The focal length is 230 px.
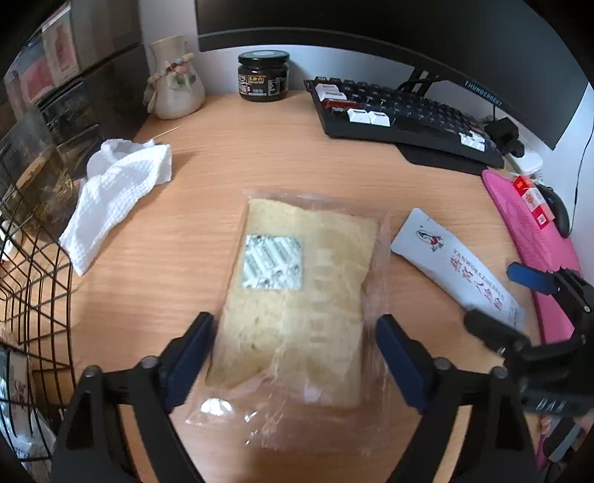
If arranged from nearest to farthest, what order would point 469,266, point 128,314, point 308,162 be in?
point 128,314, point 469,266, point 308,162

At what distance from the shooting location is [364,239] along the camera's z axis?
0.427ft

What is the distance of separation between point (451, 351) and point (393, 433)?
65mm

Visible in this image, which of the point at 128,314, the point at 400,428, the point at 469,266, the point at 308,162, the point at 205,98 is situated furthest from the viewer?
the point at 205,98

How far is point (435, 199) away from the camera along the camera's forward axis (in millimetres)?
178

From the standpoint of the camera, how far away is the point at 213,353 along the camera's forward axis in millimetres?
100

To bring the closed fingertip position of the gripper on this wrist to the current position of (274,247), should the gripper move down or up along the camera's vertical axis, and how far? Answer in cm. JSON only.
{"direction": "up", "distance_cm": 3.8}

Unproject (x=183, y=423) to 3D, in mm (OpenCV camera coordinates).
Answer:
(-61, 93, 88)

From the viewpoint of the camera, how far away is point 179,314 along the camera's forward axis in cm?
11.8

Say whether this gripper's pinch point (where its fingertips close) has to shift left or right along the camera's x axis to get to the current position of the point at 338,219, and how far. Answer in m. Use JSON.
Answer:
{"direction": "right", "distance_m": 0.026}

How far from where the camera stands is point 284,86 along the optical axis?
233 millimetres

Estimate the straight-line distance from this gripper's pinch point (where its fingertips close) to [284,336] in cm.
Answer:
2.9

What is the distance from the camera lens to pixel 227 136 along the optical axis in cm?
20.1

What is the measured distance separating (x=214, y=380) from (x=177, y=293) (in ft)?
0.188

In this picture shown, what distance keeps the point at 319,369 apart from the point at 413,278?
3.47 inches

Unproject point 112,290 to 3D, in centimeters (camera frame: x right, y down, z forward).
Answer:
(-12.6, 2.6, 12.0)

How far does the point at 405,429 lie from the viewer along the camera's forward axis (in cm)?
9.2

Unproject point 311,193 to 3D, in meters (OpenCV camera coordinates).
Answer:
(0.013, -0.045, 0.168)

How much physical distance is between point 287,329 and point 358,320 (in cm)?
3.8

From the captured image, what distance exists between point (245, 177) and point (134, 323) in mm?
135

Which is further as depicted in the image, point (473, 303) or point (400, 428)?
point (473, 303)

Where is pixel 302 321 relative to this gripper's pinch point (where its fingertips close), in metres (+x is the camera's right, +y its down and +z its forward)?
(0.004, -0.002, -0.024)

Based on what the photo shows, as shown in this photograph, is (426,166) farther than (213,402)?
Yes

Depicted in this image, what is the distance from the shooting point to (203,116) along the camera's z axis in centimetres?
22.3

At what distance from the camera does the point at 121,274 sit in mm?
126

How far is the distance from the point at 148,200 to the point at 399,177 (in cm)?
22.1

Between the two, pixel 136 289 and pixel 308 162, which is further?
pixel 308 162
